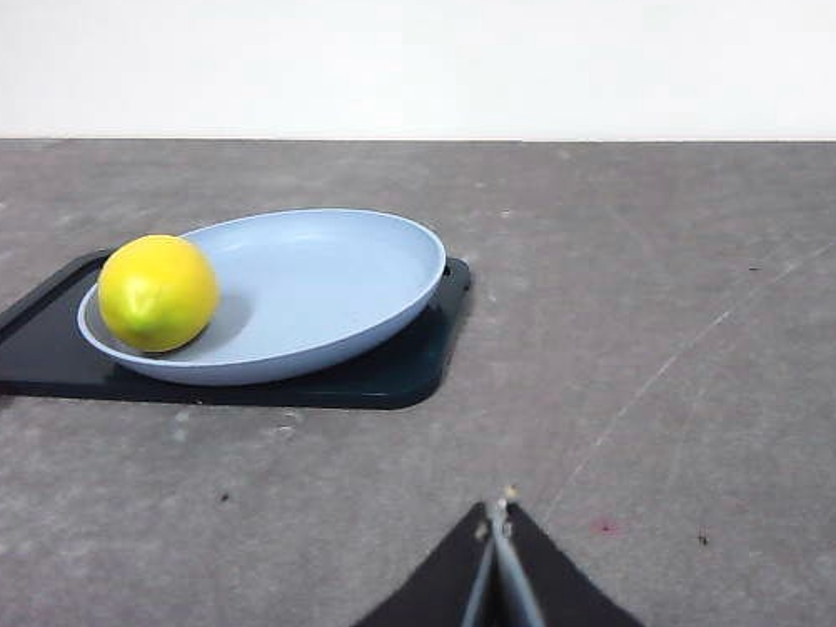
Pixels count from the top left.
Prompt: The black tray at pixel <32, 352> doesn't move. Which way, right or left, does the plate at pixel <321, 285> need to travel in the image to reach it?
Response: left

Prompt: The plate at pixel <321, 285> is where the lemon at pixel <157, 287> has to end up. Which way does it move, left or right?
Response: right

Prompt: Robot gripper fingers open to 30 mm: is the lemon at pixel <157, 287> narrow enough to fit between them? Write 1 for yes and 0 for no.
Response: 0

